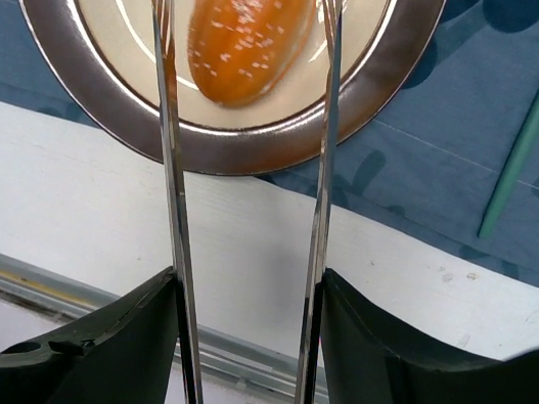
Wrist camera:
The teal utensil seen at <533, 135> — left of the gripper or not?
nope
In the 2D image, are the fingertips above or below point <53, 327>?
above
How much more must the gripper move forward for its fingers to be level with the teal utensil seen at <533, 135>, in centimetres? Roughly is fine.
11 cm
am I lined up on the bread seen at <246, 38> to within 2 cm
nope
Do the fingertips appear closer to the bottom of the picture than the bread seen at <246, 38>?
yep
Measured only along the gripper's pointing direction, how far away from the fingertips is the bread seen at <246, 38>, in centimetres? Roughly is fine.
11 cm
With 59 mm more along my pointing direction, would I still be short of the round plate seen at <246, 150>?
yep
